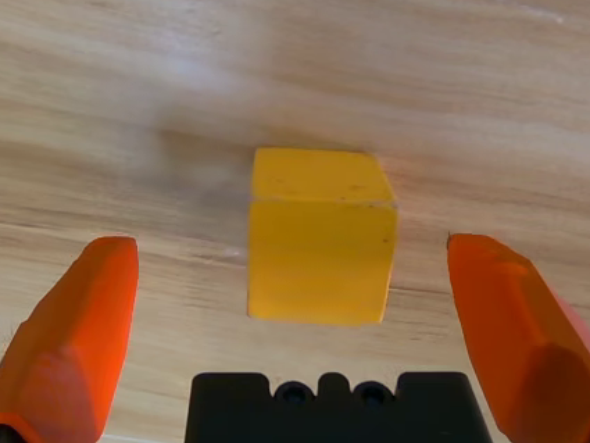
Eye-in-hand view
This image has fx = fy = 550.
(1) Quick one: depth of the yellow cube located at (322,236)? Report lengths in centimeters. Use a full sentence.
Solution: The range from the camera to the yellow cube located at (322,236) is 14.3cm.
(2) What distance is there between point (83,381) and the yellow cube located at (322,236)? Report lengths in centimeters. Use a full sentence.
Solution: The real-world distance between point (83,381) and the yellow cube located at (322,236) is approximately 6.8cm.
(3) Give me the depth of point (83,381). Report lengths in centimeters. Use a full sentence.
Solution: Point (83,381) lies at roughly 10.2cm from the camera.
